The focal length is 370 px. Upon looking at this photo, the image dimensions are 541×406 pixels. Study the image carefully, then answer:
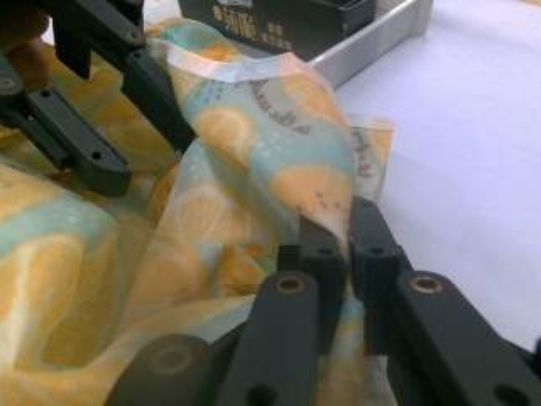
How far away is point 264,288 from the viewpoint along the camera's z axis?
71mm

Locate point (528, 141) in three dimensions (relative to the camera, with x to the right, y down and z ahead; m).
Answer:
(0.169, -0.041, 0.226)

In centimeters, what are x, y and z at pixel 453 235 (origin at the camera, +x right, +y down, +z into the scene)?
(9.8, 1.8, 18.8)

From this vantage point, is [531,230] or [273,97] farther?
[531,230]

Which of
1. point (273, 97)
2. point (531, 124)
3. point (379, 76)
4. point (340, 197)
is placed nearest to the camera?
point (340, 197)

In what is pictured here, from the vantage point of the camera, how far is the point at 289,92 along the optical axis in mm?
128

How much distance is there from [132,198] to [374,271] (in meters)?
0.17

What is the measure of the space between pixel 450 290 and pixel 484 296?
0.396ft

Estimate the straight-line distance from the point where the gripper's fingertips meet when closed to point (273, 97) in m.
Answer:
0.05

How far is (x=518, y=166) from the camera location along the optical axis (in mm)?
213

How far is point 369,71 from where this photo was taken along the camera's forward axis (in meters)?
0.29

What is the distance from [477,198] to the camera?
0.20 m

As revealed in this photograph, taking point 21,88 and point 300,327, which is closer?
point 300,327

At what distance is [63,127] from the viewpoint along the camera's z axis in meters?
0.10

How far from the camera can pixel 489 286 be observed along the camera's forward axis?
16.8cm

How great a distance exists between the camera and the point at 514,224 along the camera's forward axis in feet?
0.62

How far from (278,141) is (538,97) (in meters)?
0.25

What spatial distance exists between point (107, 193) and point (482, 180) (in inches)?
7.86

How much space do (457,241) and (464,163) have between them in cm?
6.1

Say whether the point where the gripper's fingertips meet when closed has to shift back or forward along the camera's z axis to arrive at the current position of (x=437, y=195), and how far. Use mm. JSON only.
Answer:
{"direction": "forward", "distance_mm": 95}

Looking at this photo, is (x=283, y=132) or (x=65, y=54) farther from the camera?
(x=65, y=54)

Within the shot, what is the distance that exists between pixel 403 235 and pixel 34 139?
164 mm

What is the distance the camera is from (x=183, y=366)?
0.06 metres

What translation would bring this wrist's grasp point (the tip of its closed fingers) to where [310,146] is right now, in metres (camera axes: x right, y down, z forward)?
(-0.006, -0.024, 0.001)

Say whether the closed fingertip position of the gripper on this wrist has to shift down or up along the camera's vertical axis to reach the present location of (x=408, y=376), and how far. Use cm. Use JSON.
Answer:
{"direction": "down", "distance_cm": 2.8}

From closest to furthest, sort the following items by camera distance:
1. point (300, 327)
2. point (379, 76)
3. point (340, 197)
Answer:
point (300, 327), point (340, 197), point (379, 76)

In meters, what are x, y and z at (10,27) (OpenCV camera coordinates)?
(-0.112, -0.076, 0.168)
